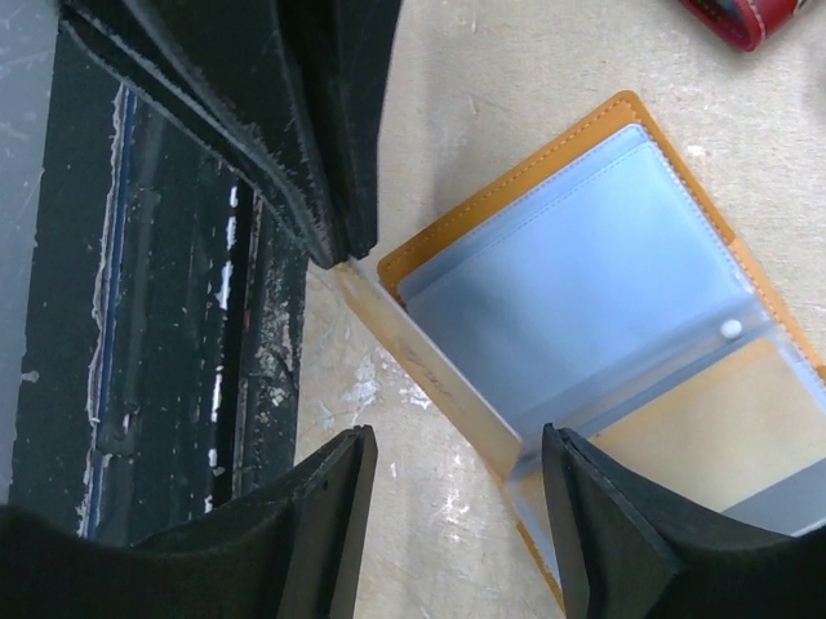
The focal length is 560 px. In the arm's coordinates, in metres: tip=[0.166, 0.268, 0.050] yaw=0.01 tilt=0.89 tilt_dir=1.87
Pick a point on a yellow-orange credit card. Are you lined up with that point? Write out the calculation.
Yellow-orange credit card: pixel (733, 432)
Spot straight below the gripper: (499, 436)
Error right in the image: about 0.071 m
Error up in the image: about 0.004 m
Image right, in the arm's axes = (cos(yaw), sin(yaw)) = (cos(0.01), sin(0.01)) = (1.000, 0.010)
Image up, in the arm's axes = (-sin(yaw), cos(yaw)) = (-0.010, 1.000)
Move = error right * image right + error up * image up = 0.071 * (1.000, 0.010) + 0.004 * (-0.010, 1.000) = (0.071, 0.005) m
New position = tip + move = (0.166, 0.268) + (0.071, 0.005) = (0.237, 0.273) m
Distance to move = sqrt(0.071^2 + 0.005^2) = 0.071 m
Lined up (within 0.02 m)? 0.071 >= 0.02, so no
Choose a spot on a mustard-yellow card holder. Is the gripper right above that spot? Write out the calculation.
Mustard-yellow card holder: pixel (631, 116)
Spot straight below the gripper: (499, 436)
Error right in the image: about 0.047 m
Error up in the image: about 0.100 m
Image right, in the arm's axes = (cos(yaw), sin(yaw)) = (cos(0.01), sin(0.01)) = (1.000, 0.010)
Image up, in the arm's axes = (-sin(yaw), cos(yaw)) = (-0.010, 1.000)
Move = error right * image right + error up * image up = 0.047 * (1.000, 0.010) + 0.100 * (-0.010, 1.000) = (0.046, 0.100) m
New position = tip + move = (0.166, 0.268) + (0.046, 0.100) = (0.212, 0.368) m
Distance to move = sqrt(0.046^2 + 0.100^2) = 0.110 m
Lined up (within 0.02 m)? 0.110 >= 0.02, so no
